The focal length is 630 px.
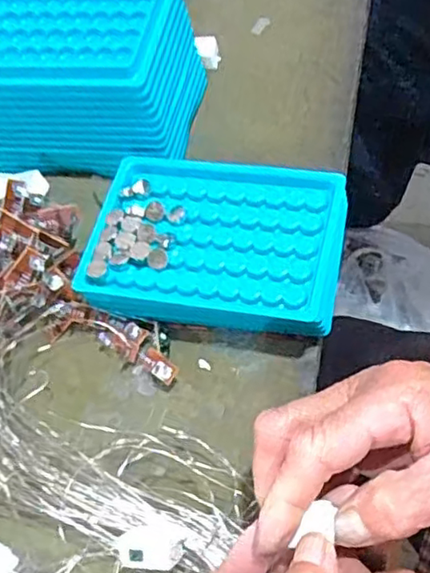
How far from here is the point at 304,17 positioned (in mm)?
494

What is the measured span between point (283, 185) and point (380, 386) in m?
0.169

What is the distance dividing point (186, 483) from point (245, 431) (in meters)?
0.040

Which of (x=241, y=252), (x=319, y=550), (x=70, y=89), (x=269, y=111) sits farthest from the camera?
(x=269, y=111)

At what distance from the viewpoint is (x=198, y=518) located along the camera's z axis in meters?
0.284

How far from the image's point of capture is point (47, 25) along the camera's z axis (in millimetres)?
413

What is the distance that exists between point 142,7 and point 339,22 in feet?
0.505

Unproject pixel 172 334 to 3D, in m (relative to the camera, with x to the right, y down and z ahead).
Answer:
(-0.023, 0.029, 0.357)

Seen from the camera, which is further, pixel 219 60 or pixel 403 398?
pixel 219 60

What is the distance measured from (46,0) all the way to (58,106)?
2.70 inches

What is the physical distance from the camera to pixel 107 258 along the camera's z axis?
35.1 centimetres

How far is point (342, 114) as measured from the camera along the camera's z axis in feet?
1.412

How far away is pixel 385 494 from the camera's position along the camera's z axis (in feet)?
0.700

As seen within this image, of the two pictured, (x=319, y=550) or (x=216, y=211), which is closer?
(x=319, y=550)

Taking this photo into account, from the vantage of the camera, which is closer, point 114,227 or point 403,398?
point 403,398

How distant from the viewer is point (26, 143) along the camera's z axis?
43.1cm

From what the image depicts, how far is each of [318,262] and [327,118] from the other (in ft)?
0.442

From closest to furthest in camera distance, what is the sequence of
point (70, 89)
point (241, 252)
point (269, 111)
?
point (241, 252), point (70, 89), point (269, 111)

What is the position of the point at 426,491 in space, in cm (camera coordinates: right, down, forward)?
(7.6, 7.4, 21.0)

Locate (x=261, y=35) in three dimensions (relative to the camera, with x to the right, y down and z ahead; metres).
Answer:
(0.037, -0.178, 0.489)

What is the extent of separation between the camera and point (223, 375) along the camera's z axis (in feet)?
1.106

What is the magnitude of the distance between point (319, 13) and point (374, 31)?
162mm

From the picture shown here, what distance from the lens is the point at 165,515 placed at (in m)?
0.284
